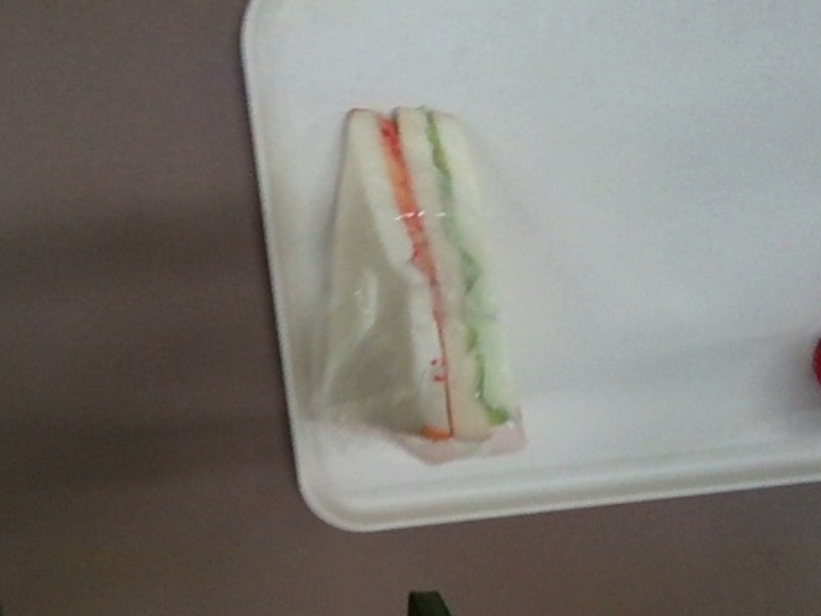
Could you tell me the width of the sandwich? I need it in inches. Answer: 2.9 inches.
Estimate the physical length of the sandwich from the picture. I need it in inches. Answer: 6.6 inches.
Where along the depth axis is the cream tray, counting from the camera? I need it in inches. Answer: 11.9 inches.
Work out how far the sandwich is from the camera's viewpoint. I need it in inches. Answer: 11.8 inches.
